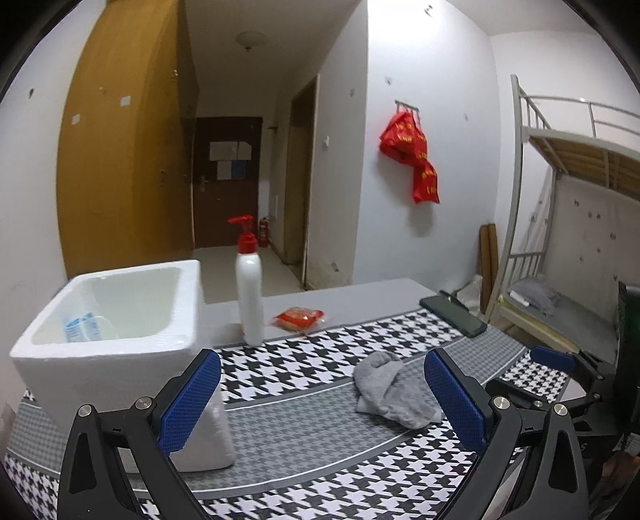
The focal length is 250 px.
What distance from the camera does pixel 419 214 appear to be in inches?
61.68

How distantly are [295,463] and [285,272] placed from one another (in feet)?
8.610

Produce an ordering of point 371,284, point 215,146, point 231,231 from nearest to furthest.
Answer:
point 371,284
point 215,146
point 231,231

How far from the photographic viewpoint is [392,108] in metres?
1.209

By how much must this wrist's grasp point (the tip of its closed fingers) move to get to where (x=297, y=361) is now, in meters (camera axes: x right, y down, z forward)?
(-0.037, 0.090, 0.223)

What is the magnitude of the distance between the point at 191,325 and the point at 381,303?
460 mm

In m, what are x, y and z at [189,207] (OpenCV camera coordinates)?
(-1.889, -1.013, 3.059)

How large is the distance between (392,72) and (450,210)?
1110mm

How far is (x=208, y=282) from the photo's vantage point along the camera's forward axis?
2385 mm

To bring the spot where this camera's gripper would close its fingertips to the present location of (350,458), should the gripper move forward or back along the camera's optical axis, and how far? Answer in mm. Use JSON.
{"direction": "forward", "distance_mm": 75}

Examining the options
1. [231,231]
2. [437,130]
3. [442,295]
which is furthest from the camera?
[231,231]

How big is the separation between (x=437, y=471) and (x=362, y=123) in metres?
1.536

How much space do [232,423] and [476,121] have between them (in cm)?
242.7

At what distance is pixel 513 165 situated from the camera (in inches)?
64.46

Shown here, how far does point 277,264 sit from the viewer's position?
9.918 ft

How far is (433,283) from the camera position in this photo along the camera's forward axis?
6.143 ft

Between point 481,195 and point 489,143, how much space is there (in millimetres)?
550

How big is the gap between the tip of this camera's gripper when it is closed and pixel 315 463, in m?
0.168

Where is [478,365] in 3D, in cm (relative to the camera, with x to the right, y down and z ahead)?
(26.6, 14.8, 33.9)

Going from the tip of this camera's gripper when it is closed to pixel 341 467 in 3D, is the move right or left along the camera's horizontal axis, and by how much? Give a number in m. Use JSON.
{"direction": "right", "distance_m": 0.020}

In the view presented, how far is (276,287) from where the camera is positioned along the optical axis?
2385 millimetres

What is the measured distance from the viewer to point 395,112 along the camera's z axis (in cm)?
122.5

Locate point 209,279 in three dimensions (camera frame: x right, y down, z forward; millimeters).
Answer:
(-1214, 8, 2478)

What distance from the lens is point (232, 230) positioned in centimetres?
364.2

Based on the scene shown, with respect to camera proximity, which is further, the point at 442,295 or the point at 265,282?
the point at 265,282

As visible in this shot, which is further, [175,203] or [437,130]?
[175,203]

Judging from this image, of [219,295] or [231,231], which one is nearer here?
[219,295]
